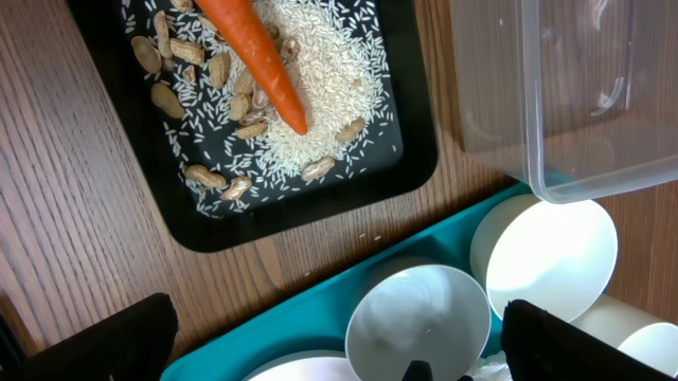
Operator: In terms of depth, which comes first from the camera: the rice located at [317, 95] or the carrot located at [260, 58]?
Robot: carrot
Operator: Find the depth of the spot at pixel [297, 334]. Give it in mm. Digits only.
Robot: 300
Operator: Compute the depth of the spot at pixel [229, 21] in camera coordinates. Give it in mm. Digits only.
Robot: 199
